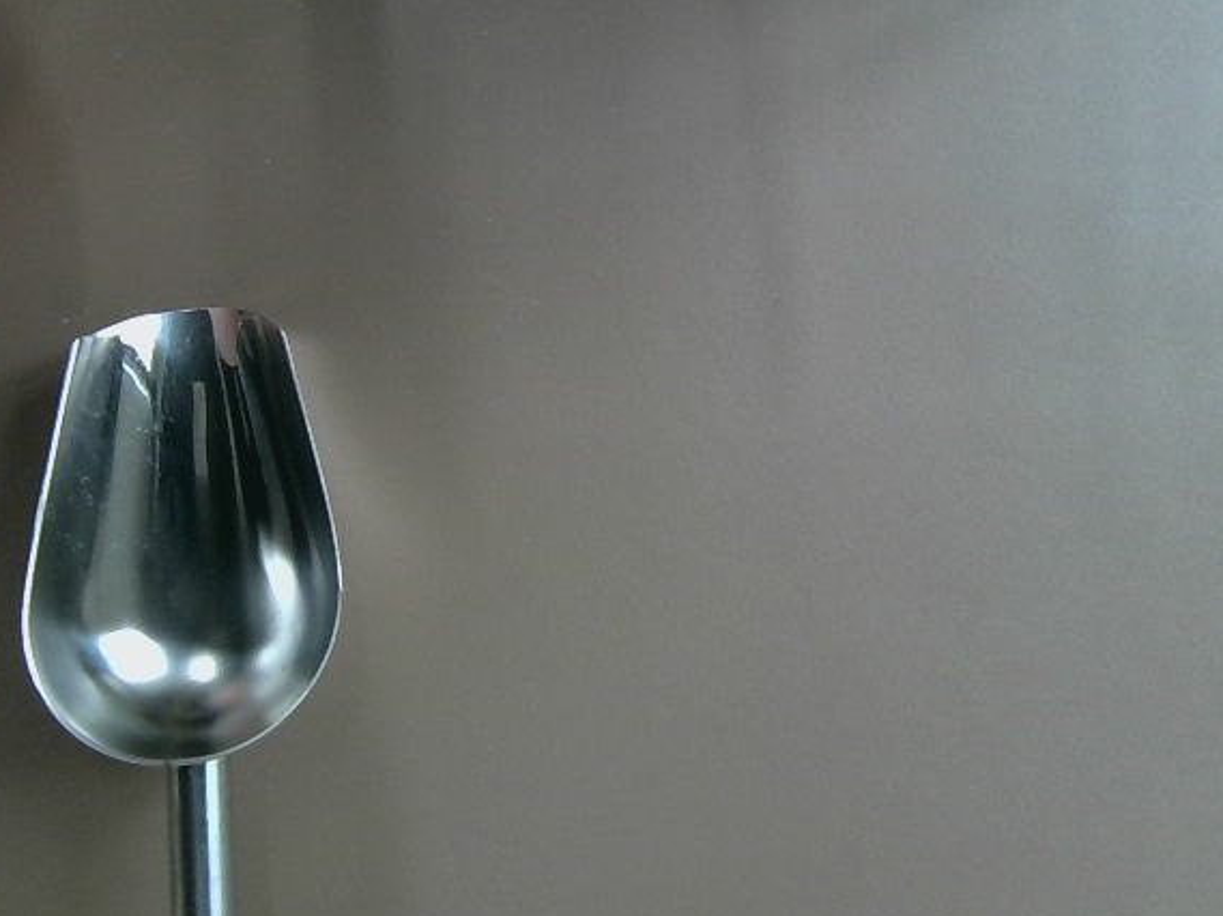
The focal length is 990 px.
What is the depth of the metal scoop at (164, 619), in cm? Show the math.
Real size ≈ 9.7 cm
Edge pixels: (23, 599), (330, 644)
Size in the image = sqrt((330 - 23)^2 + (644 - 599)^2) = 310 px
Depth = focal length * real size / size in the image = 990 * 9.7 / 310 = 31.0 cm
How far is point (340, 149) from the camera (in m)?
0.36
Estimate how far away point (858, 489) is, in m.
0.37
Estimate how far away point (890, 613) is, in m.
0.37
